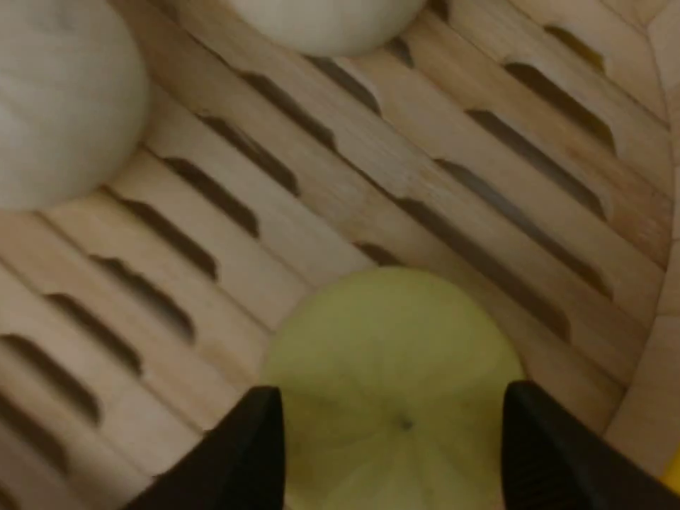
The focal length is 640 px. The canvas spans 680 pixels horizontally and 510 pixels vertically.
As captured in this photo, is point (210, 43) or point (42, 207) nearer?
point (42, 207)

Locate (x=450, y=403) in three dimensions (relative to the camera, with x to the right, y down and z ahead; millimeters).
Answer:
(21, 28, 119)

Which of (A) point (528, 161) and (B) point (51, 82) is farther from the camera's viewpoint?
(A) point (528, 161)

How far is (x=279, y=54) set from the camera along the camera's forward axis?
0.161 metres

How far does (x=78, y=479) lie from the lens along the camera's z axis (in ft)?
0.484

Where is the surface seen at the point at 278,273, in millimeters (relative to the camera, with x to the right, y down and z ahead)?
(-15, 4, 153)

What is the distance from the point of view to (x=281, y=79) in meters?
0.161

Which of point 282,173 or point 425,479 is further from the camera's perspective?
point 282,173

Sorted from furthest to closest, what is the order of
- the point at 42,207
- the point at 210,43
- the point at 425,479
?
the point at 210,43 > the point at 42,207 > the point at 425,479

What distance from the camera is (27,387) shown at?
0.495 ft

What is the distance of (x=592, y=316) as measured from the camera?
0.498 feet

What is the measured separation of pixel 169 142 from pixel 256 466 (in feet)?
0.296

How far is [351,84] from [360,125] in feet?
0.036

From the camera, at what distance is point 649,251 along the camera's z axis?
0.152 meters

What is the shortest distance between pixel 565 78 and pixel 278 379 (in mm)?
102

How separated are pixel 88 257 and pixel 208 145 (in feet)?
0.127

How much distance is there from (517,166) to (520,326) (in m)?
0.039

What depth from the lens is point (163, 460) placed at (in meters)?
0.147

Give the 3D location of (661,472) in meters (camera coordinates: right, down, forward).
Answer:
(0.060, 0.040, 0.117)

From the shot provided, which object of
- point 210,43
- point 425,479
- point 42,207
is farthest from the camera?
point 210,43

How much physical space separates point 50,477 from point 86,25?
9.8 cm

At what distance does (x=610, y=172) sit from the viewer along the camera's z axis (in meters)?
0.155

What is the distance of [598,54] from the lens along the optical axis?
0.159 meters
